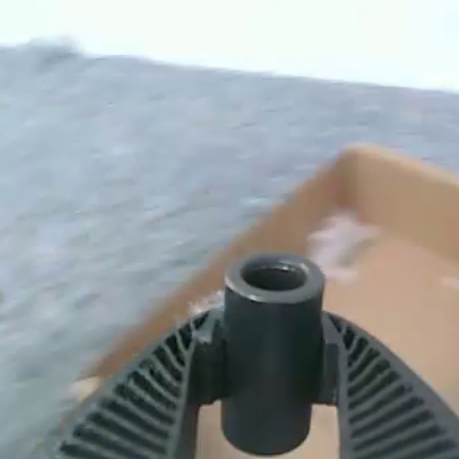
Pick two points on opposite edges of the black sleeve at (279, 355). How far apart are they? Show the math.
True size: about 1.8 cm
Endpoints: (224, 354), (321, 356)
Size in the image = sqrt((321 - 224)^2 + (356 - 354)^2) = 97 px
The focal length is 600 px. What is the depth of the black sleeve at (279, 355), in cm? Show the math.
Distance from the camera = focal length * true size / size in the image = 600 * 1.8 / 97 = 11.1 cm
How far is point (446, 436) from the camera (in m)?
0.085
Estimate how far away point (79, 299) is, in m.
0.257
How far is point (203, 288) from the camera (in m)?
0.211
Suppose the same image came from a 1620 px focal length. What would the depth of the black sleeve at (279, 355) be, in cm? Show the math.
Distance from the camera = focal length * true size / size in the image = 1620 * 1.8 / 97 = 30.1 cm
